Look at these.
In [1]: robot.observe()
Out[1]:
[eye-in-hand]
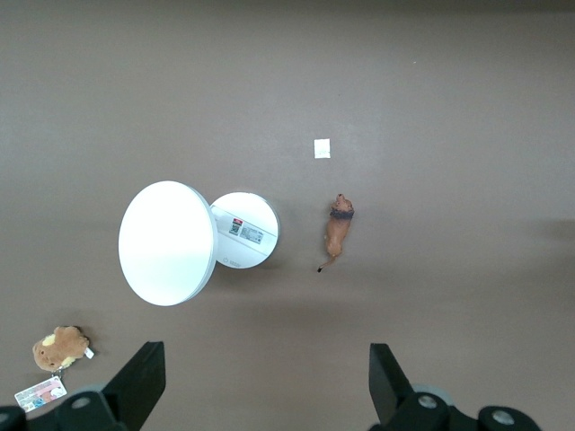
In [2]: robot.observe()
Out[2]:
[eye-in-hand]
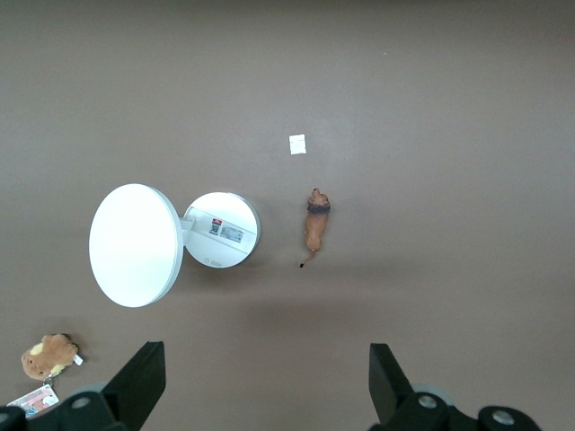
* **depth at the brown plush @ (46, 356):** 55.2 centimetres
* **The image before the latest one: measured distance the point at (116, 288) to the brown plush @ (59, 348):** 12.2 centimetres
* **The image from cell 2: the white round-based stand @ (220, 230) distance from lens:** 53.6 centimetres
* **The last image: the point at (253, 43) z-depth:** 53.9 centimetres
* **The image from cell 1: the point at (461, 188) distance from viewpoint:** 54.3 centimetres
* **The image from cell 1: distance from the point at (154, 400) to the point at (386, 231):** 46.5 centimetres
